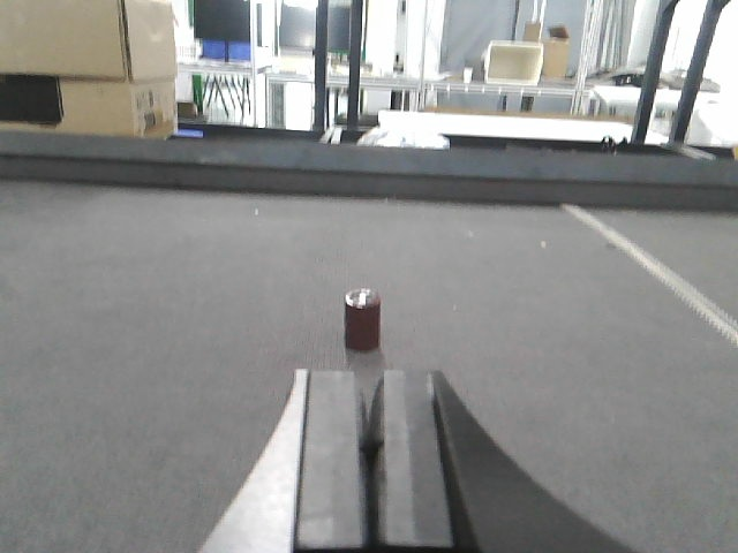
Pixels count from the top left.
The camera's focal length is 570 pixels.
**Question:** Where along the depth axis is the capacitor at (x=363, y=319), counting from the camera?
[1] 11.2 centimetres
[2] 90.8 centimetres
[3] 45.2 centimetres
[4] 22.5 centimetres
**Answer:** [3] 45.2 centimetres

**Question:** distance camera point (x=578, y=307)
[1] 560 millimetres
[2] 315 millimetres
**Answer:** [1] 560 millimetres

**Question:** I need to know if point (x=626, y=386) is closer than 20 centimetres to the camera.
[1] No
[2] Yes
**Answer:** [1] No

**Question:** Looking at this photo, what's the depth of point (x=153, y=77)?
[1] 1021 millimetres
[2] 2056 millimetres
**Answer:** [1] 1021 millimetres

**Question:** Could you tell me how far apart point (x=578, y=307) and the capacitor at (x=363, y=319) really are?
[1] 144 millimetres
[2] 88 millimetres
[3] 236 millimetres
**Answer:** [3] 236 millimetres

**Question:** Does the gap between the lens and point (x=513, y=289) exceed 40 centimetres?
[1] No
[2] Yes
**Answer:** [2] Yes

